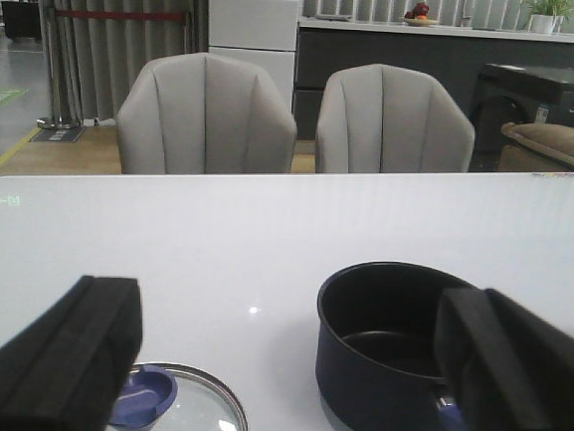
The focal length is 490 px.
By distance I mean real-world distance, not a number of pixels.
Measured point to point, the spot at pixel (301, 303) and the spot at pixel (315, 152) are 83.4 centimetres apart.
Measured point to point, the spot at pixel (226, 89) and the spot at pixel (455, 227) are 82.8 centimetres apart.
Measured point to point, the spot at pixel (554, 134) and the spot at pixel (492, 375) are 193.4 centimetres apart.
In this image, the depth of the spot at pixel (455, 227) is roughly 80.8 centimetres.
The distance from the camera to the spot at pixel (103, 217) is 76.1 centimetres.
The spot at pixel (554, 134) lies at roughly 174.8 centimetres from the camera.
Between the spot at pixel (315, 152) and the spot at pixel (492, 375), the greater distance from the camera belongs to the spot at pixel (315, 152).
Along the camera's viewing axis, the spot at pixel (301, 303) is 58.3 centimetres out.
